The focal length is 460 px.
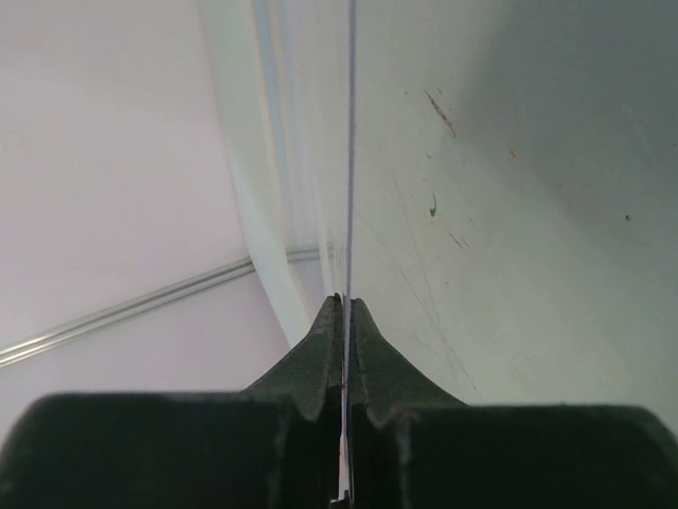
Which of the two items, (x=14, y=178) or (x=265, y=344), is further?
(x=265, y=344)

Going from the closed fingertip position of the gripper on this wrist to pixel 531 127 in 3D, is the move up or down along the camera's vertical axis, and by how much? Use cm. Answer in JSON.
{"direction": "up", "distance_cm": 5.5}

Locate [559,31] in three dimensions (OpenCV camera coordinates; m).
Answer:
(0.056, -0.057, 0.113)

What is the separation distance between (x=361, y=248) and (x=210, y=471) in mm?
280

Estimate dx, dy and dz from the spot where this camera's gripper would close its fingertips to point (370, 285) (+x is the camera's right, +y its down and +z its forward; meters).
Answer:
(0.020, 0.005, 0.173)

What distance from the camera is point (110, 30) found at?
1.706 feet

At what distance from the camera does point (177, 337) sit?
100.0 centimetres

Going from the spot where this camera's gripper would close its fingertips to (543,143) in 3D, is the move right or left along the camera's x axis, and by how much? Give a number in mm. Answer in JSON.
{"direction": "right", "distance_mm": 58}

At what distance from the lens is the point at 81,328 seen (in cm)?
96.8

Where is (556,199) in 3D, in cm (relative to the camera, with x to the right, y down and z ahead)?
(6.5, -1.6, 13.5)

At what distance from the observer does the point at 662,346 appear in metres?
0.118

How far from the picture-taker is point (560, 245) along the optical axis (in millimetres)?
140

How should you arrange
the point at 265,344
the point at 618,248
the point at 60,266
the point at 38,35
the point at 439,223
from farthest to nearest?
1. the point at 265,344
2. the point at 60,266
3. the point at 38,35
4. the point at 439,223
5. the point at 618,248

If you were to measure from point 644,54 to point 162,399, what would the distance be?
0.114 metres

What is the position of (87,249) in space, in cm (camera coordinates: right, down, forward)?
(-43.6, -0.8, 79.9)

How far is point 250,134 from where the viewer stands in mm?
531

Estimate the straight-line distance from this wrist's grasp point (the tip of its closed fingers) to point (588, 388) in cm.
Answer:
8.7

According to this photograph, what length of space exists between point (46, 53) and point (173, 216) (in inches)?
13.98

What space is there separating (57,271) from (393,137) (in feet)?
2.622

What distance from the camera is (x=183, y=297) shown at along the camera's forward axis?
40.81 inches

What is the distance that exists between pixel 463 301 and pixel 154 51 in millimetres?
527

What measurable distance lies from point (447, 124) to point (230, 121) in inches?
19.98

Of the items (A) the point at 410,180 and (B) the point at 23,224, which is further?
(B) the point at 23,224

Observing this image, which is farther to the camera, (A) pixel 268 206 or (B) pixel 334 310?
(A) pixel 268 206

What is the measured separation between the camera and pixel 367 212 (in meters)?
0.278

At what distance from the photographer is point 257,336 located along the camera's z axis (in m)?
1.014

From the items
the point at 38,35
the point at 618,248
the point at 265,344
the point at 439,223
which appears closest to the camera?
the point at 618,248
